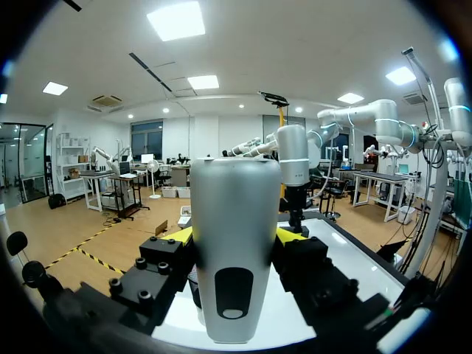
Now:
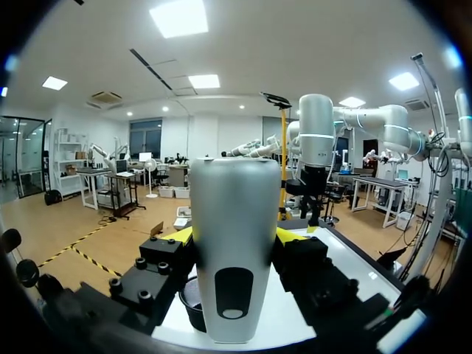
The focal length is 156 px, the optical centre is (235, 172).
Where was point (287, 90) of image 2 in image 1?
[286, 88]
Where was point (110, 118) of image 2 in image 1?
[112, 121]
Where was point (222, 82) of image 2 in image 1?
[221, 83]
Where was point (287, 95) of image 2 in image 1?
[285, 94]
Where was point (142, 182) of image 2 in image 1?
[145, 183]
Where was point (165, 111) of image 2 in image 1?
[166, 113]
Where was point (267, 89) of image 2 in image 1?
[265, 88]
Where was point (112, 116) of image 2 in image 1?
[113, 119]
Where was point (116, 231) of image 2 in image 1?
[121, 231]
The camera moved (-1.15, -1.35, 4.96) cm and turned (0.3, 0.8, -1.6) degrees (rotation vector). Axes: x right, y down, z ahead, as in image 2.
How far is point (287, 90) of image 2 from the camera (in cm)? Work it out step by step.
In image 1: (286, 88)
Lens distortion: too large to triangulate
Depth ~ 310.5 cm
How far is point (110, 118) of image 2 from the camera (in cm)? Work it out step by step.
In image 1: (112, 121)
Lens distortion: too large to triangulate
Depth ~ 396.5 cm
